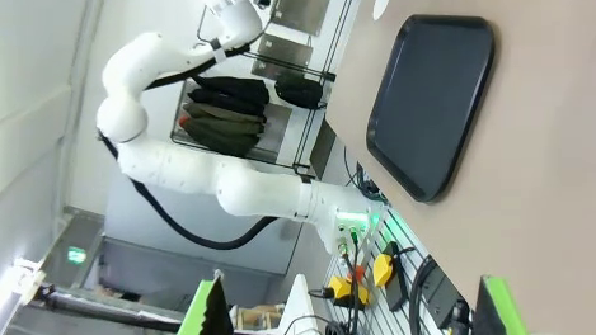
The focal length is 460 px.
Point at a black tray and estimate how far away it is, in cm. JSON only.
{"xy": [437, 70], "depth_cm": 68.2}
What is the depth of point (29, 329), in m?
2.67
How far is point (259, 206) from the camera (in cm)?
106.1
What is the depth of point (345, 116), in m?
1.10
